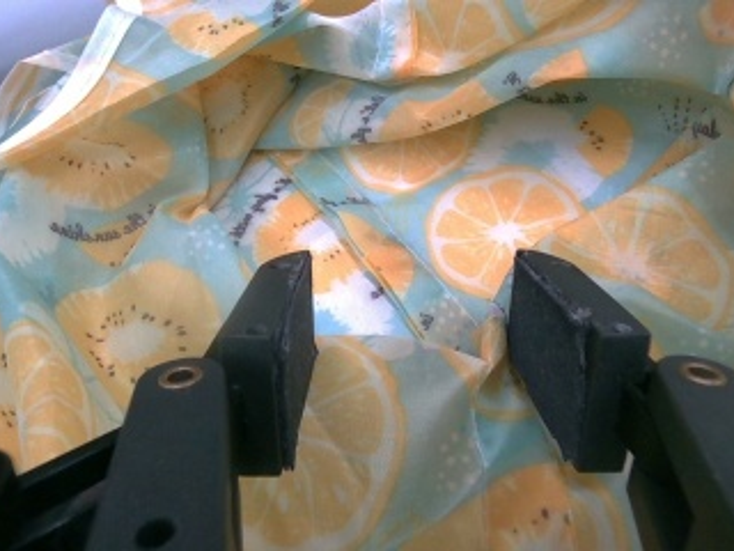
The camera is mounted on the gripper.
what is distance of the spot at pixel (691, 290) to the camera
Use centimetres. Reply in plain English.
11.8 centimetres.

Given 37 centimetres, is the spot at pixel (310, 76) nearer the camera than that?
Yep.

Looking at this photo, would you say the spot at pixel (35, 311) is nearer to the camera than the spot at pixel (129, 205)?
Yep.

